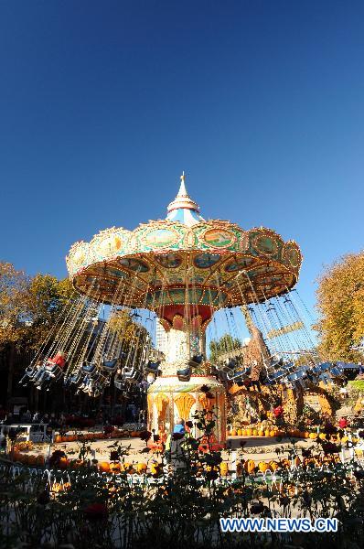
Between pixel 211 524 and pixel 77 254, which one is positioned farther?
pixel 77 254

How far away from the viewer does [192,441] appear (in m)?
4.04

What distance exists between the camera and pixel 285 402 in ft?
72.6

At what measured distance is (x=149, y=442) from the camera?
1480 cm

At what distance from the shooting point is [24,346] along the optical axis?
28656mm

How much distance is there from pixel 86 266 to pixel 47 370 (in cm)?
387

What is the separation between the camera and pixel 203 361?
1405 centimetres

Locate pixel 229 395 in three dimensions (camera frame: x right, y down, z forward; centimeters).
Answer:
(230, 592, 2147)

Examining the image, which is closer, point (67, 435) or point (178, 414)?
point (178, 414)

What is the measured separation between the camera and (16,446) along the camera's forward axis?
14469 mm

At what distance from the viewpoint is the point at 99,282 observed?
1680cm

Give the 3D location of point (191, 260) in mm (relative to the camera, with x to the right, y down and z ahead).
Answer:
(305, -450, 13938)

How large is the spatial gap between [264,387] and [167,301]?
34.2 ft

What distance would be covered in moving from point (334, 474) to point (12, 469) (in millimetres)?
5170

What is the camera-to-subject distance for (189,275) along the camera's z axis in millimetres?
15078

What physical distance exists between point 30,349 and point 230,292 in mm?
16788

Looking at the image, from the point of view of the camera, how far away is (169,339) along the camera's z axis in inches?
616

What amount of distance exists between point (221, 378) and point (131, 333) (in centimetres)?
1802

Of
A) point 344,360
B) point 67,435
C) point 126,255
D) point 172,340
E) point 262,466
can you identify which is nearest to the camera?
point 262,466

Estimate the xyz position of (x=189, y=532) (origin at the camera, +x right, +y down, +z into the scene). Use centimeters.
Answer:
(7, 219, 373)

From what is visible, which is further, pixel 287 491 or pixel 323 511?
pixel 287 491

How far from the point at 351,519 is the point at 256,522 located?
0.79m

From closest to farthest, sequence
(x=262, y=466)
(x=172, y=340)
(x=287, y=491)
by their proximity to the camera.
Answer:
(x=287, y=491) → (x=262, y=466) → (x=172, y=340)
